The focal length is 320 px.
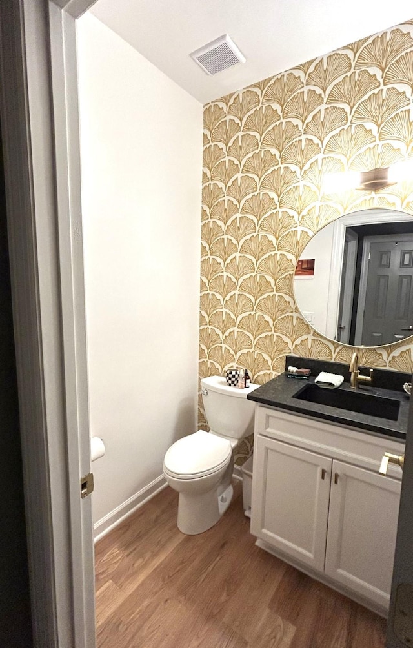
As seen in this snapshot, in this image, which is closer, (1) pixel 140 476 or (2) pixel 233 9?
(2) pixel 233 9

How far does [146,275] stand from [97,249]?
0.38 m

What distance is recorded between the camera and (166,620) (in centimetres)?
138

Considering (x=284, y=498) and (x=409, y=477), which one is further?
(x=284, y=498)

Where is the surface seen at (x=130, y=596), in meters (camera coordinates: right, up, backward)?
(-0.35, -1.26, -1.48)

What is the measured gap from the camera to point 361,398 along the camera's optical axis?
1.70 m

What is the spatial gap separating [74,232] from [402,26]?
1931 mm

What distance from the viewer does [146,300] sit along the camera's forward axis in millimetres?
1996

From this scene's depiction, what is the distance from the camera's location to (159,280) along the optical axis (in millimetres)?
2074

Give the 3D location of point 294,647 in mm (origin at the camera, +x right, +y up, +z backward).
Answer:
(354, -1299, -1283)

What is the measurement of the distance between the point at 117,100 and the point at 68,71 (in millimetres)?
1171

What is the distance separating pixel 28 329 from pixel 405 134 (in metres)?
1.90

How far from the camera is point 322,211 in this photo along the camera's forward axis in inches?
73.7

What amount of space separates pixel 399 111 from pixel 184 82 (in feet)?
4.14

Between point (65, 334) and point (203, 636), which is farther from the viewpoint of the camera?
point (203, 636)

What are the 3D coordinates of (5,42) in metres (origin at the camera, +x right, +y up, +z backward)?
(-0.41, 0.57, -0.65)

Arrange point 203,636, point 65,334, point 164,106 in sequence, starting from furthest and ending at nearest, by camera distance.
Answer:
point 164,106 → point 203,636 → point 65,334

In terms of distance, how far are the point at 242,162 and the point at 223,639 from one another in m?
2.53

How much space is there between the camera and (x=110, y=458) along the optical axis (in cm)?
185

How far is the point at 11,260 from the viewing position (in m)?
0.73

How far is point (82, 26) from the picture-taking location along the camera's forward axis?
1.48 m

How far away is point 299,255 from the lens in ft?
6.46

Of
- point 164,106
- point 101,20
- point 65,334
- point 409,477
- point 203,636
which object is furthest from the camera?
point 164,106
